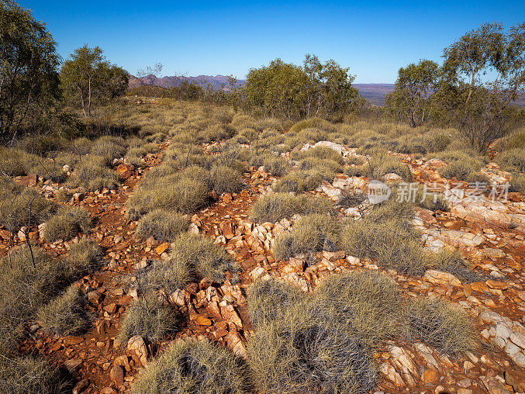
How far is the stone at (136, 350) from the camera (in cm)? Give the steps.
Edges: (129, 338), (146, 365)
Actual span: about 29.8 cm
Apparent span = sqrt((146 - 129)^2 + (365 - 338)^2) = 32 px
Focal length: about 260 px
Depth = focal length * actual span / apparent span = 260 * 29.8 / 32 = 242.1 cm
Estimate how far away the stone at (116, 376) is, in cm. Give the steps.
Edges: (116, 364), (116, 385)
Actual span: about 17.9 cm
Apparent span = 385 - 364 = 21 px
Depth = focal length * actual span / apparent span = 260 * 17.9 / 21 = 221.6 cm
